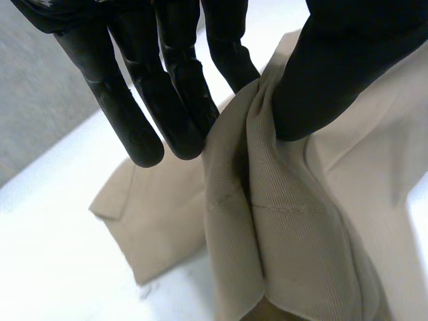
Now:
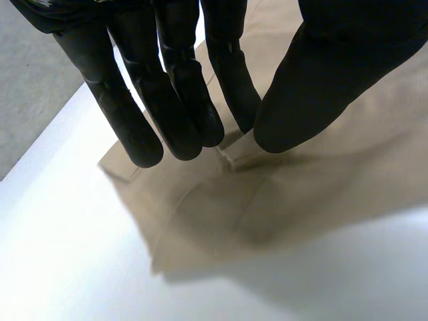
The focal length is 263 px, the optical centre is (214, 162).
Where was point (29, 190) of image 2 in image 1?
[99, 139]
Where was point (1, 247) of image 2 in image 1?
[81, 168]
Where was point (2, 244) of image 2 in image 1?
[81, 167]
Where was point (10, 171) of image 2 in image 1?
[86, 121]
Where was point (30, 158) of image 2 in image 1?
[101, 117]
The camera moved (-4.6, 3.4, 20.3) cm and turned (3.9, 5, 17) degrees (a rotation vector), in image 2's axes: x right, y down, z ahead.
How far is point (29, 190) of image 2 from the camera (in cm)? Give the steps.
Same point in image 1: (99, 139)
Lens distortion: small
Without the rotation = (99, 139) rotated by (-3.9, -5, -17) degrees = (72, 196)
Parallax in x = 72 - 29 = 43 px
Pixels from centre = 72 - 214 = -142 px
Depth = (focal length * move right - pixels from centre * move ahead) / parallax = (263 * (-4.6) - (-142) * 20.3) / 43 = (-1209.8 - (-2882.6)) / 43 = 1672.8 / 43 = 38.9 cm
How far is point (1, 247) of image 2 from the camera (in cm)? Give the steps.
Same point in image 1: (81, 168)
Lens distortion: small
Without the rotation = (81, 168) rotated by (-3.9, -5, -17) degrees = (61, 231)
Parallax in x = 61 - 1 = 60 px
Pixels from centre = 61 - 214 = -153 px
Depth = (focal length * move right - pixels from centre * move ahead) / parallax = (263 * (-4.6) - (-153) * 20.3) / 60 = (-1209.8 - (-3105.9)) / 60 = 1896.1 / 60 = 31.6 cm
